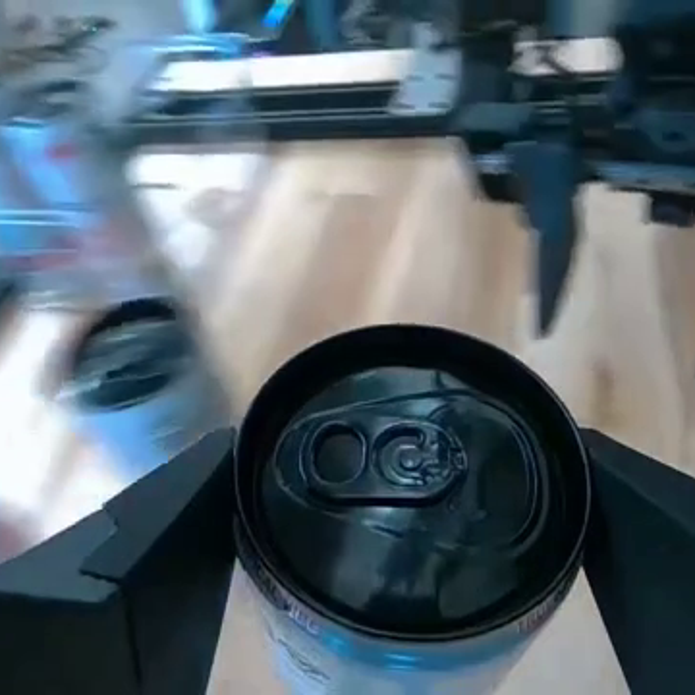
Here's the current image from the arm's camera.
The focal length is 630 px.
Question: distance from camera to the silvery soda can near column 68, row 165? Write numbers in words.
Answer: thirty-nine centimetres

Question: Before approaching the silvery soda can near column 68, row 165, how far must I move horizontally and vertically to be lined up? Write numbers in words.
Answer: nineteen centimetres left and three centimetres up

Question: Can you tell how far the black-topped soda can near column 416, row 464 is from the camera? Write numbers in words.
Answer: nine centimetres

